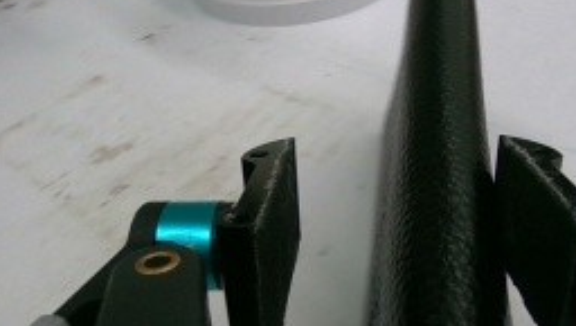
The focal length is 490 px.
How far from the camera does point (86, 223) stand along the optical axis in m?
0.237

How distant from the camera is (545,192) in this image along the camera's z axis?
0.082 m

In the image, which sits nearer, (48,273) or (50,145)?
(48,273)

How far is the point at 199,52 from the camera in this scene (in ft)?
1.082

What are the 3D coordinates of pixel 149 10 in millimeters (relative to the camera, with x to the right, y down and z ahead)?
(-99, -111, 385)

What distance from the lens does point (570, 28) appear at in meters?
0.280

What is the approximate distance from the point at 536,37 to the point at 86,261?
10.53 inches

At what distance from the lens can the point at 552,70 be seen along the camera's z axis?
0.838 ft

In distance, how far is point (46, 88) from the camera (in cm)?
32.9

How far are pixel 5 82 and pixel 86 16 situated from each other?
83mm

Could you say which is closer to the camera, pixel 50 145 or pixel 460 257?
pixel 460 257

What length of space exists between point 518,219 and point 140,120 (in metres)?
0.235

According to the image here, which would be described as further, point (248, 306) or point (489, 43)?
point (489, 43)

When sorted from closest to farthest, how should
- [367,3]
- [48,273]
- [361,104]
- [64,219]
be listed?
[48,273] → [64,219] → [361,104] → [367,3]

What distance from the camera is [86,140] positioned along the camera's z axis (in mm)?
284

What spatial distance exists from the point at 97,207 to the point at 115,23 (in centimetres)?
18.5

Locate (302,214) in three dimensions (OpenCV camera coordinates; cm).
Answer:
(0.7, 2.3, 21.5)

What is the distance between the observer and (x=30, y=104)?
0.319 m

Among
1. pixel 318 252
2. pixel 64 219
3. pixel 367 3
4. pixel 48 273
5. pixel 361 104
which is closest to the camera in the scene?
pixel 318 252

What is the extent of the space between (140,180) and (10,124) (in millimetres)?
107

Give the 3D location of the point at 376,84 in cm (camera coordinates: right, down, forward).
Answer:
(5.0, -4.4, 27.3)

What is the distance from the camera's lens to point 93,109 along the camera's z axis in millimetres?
304

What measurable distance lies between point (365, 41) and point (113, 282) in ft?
0.862
